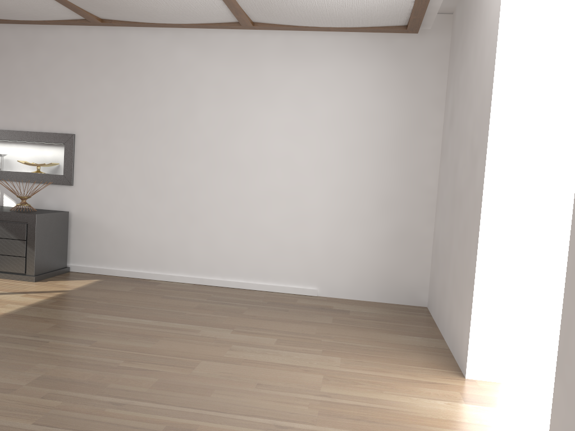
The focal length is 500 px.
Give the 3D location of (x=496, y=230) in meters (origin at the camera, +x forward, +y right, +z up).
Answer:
(2.76, 1.15, -0.08)

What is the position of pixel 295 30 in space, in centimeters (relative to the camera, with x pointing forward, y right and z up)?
(432, 7, 161)

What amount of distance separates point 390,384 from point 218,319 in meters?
1.46

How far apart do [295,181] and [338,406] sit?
257 centimetres

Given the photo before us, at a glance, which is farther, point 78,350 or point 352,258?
point 352,258

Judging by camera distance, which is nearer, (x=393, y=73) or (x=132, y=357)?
(x=132, y=357)

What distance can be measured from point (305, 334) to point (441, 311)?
43.0 inches

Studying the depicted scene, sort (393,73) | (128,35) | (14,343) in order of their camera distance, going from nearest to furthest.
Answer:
1. (14,343)
2. (393,73)
3. (128,35)

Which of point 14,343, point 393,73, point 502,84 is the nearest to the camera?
point 502,84

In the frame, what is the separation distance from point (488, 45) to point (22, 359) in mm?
3147

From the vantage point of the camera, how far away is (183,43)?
470cm

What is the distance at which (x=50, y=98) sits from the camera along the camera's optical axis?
4.94 meters

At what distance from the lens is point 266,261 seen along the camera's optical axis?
185 inches

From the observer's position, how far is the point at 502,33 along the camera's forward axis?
2.69 metres

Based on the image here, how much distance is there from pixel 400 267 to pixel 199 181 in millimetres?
2038

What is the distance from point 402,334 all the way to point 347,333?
407 mm

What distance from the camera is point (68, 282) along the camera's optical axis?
179 inches

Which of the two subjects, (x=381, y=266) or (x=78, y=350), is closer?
(x=78, y=350)

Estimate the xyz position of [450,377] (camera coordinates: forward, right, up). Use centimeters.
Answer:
(282, 92, -92)

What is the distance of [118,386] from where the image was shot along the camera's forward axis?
2417 mm

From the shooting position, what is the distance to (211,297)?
4.31 meters

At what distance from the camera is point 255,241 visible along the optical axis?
15.5 ft

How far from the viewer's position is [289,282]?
468 cm
